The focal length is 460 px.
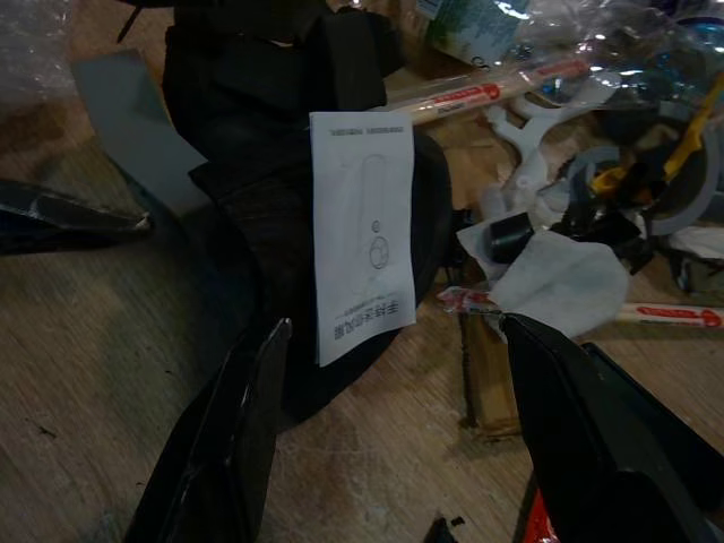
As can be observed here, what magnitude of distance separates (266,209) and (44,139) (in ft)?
0.461

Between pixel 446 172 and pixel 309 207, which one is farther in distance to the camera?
pixel 446 172

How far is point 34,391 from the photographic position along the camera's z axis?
0.183m

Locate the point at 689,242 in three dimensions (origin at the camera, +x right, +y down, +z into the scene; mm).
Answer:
(174, -10, 242)

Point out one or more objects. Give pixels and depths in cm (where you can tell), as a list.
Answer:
- white printed leaflet [362, 231]: 17.6 cm
- crumpled white tissue [560, 282]

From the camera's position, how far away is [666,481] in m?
0.062

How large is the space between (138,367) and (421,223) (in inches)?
5.33

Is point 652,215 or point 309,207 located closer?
point 309,207

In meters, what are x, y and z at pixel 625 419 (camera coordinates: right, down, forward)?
(0.041, 0.025, 0.071)

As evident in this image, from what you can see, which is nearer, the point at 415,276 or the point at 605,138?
the point at 415,276

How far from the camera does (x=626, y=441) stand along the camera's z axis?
0.068 metres

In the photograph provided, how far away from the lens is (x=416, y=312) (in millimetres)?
216

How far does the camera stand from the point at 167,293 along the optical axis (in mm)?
204

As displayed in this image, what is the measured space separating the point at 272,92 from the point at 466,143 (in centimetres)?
11.6

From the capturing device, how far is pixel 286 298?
0.161 meters

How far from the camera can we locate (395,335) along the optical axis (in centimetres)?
20.0

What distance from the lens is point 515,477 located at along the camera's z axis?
0.628ft

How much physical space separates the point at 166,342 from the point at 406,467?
11.3 centimetres
